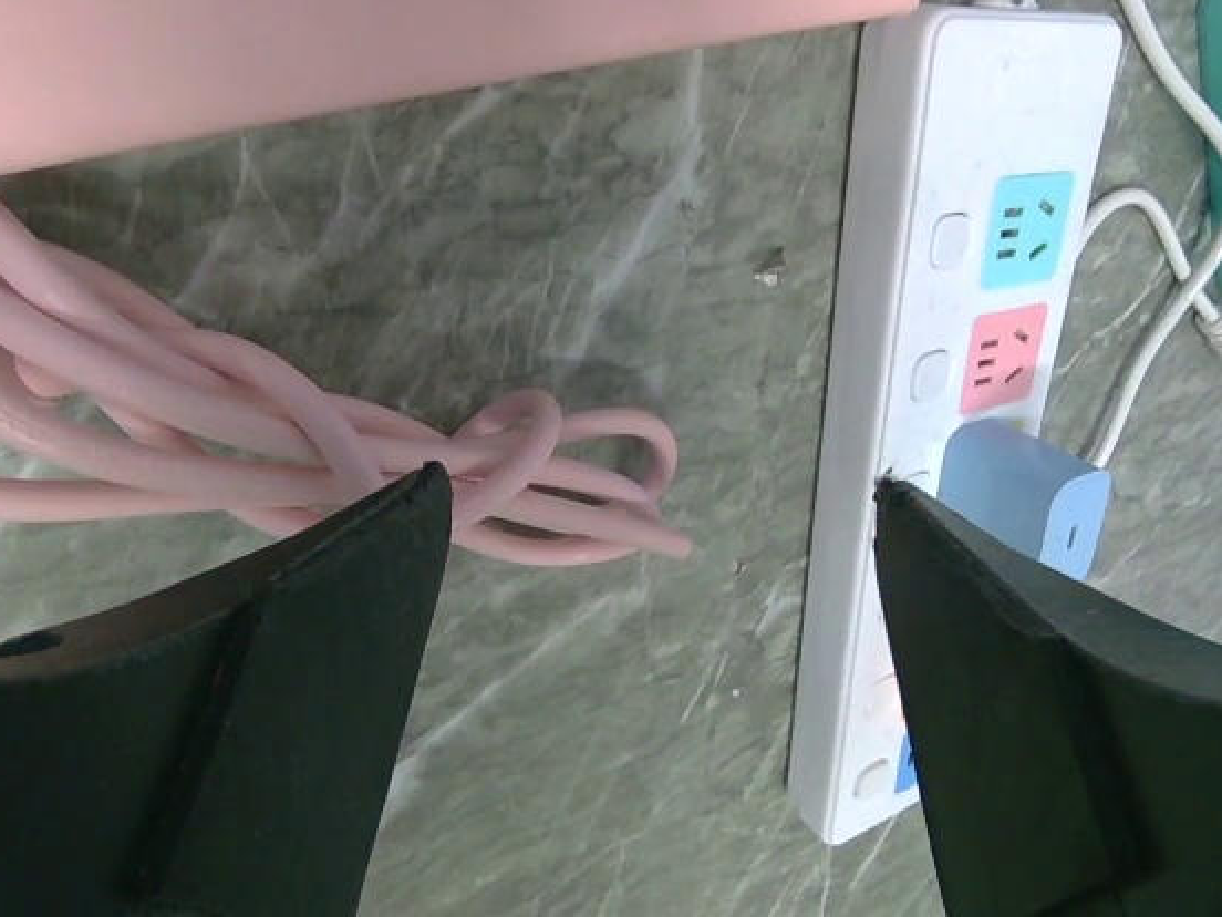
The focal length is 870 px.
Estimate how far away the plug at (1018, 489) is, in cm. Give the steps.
Actual size: about 5.0 cm
Edge pixels: (946, 453), (1098, 529)
Size in the image = sqrt((1098 - 946)^2 + (529 - 453)^2) = 170 px
Distance = focal length * actual size / size in the image = 870 * 5.0 / 170 = 25.6 cm
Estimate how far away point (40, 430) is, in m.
0.133
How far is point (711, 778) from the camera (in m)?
0.331
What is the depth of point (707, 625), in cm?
29.8
